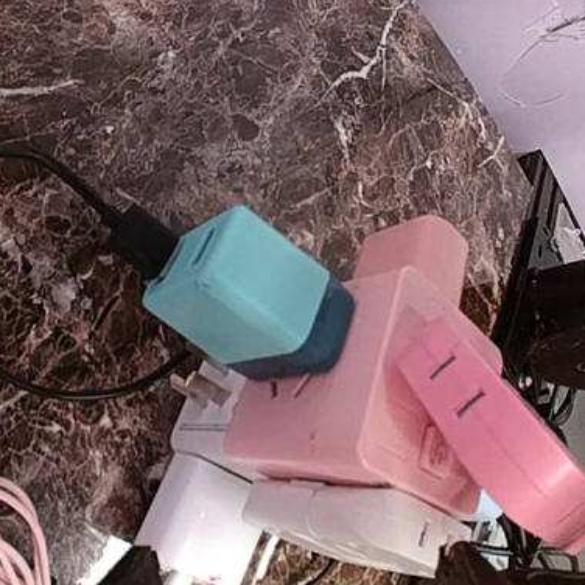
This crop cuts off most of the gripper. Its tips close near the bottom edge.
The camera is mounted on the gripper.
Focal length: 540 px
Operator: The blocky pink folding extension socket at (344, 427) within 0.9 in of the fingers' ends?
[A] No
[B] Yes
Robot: [A]
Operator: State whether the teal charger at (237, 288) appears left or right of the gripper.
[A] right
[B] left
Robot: [B]
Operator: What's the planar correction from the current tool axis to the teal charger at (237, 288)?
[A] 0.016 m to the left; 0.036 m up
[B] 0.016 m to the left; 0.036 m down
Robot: [A]
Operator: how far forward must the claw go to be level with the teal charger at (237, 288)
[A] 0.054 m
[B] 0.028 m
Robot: [A]
